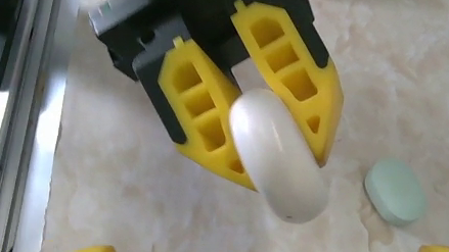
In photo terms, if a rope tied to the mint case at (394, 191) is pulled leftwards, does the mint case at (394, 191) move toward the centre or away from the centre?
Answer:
toward the centre
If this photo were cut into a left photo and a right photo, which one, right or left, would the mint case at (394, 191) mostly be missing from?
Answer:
left
